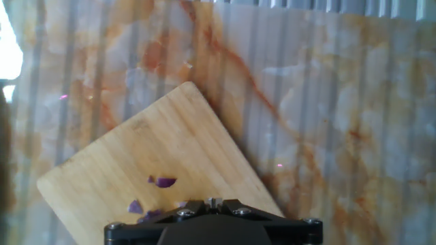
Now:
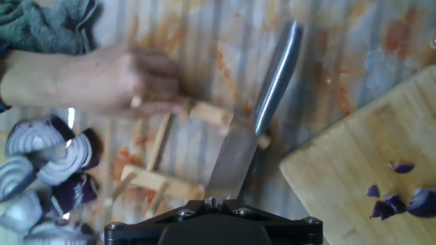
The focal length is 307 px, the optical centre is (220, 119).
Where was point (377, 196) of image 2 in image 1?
[140, 212]
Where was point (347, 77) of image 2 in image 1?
[108, 93]
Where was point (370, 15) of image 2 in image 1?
[127, 36]
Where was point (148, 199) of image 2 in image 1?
out of view
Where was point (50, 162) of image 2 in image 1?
out of view
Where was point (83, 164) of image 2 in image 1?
out of view
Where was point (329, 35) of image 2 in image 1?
[88, 53]
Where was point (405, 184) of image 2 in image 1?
[168, 199]
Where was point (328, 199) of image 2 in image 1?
[89, 217]
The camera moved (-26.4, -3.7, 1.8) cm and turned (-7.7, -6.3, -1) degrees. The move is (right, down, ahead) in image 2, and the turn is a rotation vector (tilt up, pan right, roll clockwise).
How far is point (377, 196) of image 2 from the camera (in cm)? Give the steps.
Match in image 1: (140, 212)
Lens distortion: small
Without the rotation = (140, 212) rotated by (7.7, 6.3, 1) degrees = (176, 166)
Parallax in x = 176 − 377 = -201 px
Pixels from centre = 176 − 220 = -44 px
Depth = (focal length × move right − pixels from centre × move ahead) / parallax = (307 × (-26.4) − (-44) × 1.8) / (-201) = (-8104.8 − (-79.2)) / (-201) = -8025.6 / (-201) = 39.9 cm
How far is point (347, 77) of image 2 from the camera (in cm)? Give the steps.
Match in image 1: (108, 93)
Lens distortion: small
Without the rotation = (108, 93) rotated by (7.7, 6.3, 1) degrees = (144, 51)
Parallax in x = 144 − 347 = -203 px
Pixels from centre = 144 − 220 = -76 px
Depth = (focal length × move right − pixels from centre × move ahead) / parallax = (307 × (-26.4) − (-76) × 1.8) / (-203) = (-8104.8 − (-136.8)) / (-203) = -7968 / (-203) = 39.3 cm
